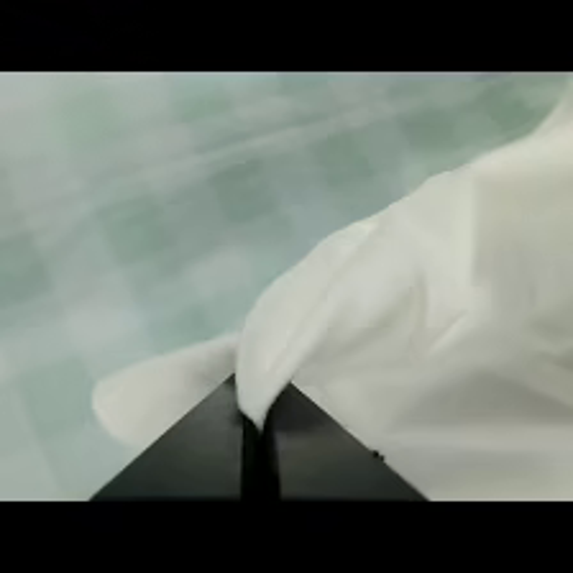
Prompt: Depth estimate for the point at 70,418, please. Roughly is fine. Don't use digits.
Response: Three hundred thirty-nine millimetres.

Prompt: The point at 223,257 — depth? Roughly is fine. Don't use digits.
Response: Three hundred eighty-eight millimetres.

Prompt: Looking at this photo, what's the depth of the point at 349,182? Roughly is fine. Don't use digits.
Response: Four hundred twenty-four millimetres.

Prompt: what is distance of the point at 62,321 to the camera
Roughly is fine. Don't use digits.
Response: Three hundred fifty-two millimetres.

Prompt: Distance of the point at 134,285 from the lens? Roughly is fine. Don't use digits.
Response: Three hundred sixty-eight millimetres.

